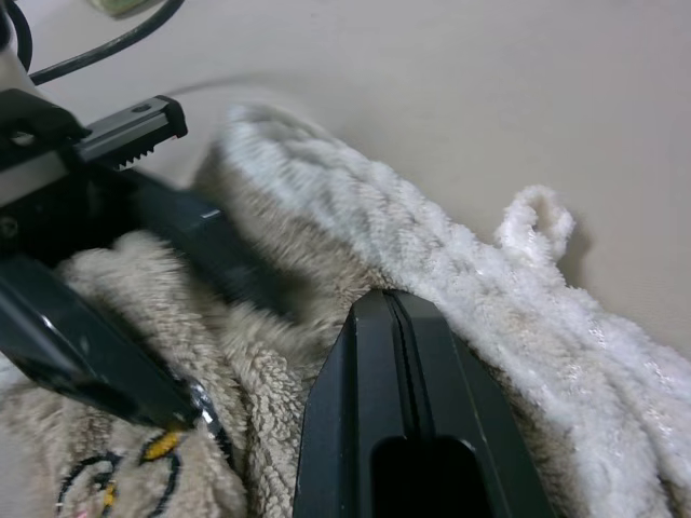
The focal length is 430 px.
Q1. distance camera the point at (537,321)
A1. roughly 8.2 centimetres

Q2. Report the depth value at the point at (682,384).
A2. roughly 7.1 centimetres

Q3. Tell me the distance from the viewpoint to the point at (519,368).
A3. roughly 7.7 centimetres

